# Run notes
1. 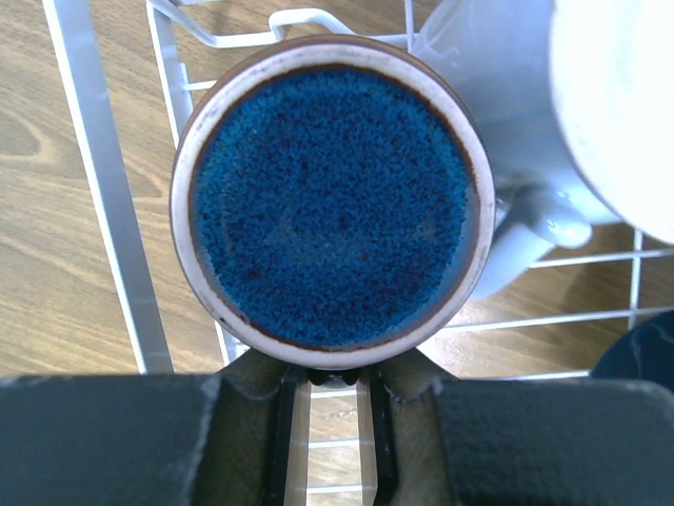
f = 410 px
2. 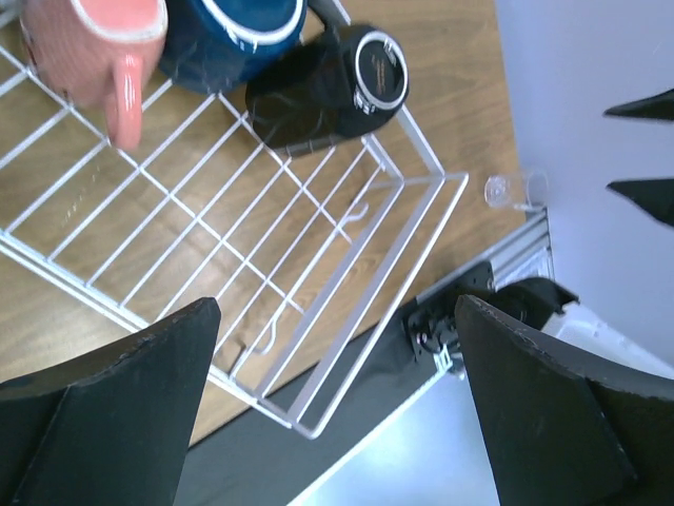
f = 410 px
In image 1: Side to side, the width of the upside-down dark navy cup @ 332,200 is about 6 cm.
